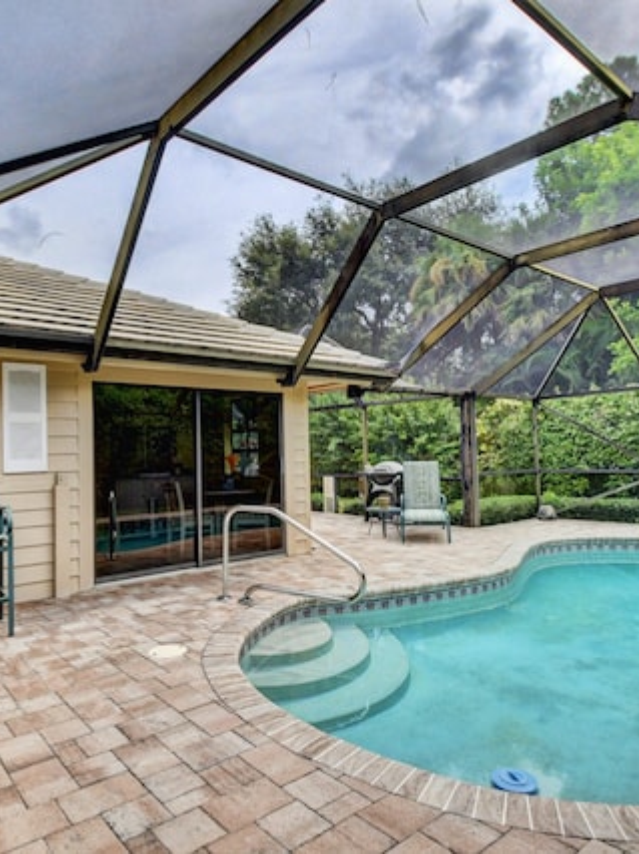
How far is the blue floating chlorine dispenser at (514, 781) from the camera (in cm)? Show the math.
Endpoints: (490, 778), (538, 784)
Real size ≈ 23.2 cm
Size in the image = √((538 − 490)² + (784 − 778)²) = 48 px
Focal length ≈ 570 px
Distance from the camera = focal length × real size / size in the image = 570 × 23.2 / 48 = 275.5 cm
